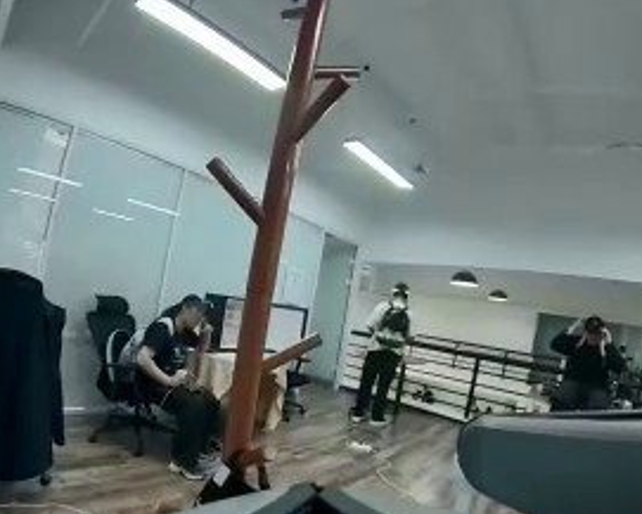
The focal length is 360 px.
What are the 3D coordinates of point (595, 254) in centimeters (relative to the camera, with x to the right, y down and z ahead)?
(324.2, -12.6, 365.7)

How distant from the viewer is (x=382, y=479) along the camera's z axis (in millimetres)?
2318

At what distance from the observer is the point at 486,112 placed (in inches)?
145.14

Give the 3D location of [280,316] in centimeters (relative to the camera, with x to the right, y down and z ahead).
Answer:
(-35.4, 51.5, 307.8)

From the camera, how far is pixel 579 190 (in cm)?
388.7

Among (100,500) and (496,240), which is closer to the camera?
(100,500)

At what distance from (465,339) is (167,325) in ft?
13.965

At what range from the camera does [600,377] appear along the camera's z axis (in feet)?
8.357

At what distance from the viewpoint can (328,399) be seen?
448.4 centimetres

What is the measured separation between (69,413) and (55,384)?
1340mm

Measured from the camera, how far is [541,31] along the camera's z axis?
245.0 centimetres

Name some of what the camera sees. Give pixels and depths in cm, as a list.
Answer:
- stand (275,211): 39.2 cm

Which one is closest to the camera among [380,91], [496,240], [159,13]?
[159,13]

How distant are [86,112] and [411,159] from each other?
4.045 meters

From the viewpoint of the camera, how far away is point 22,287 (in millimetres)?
1330

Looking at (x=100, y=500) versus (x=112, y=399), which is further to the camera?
(x=112, y=399)

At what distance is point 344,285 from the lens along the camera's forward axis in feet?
17.699

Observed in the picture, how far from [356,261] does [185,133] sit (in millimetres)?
3030
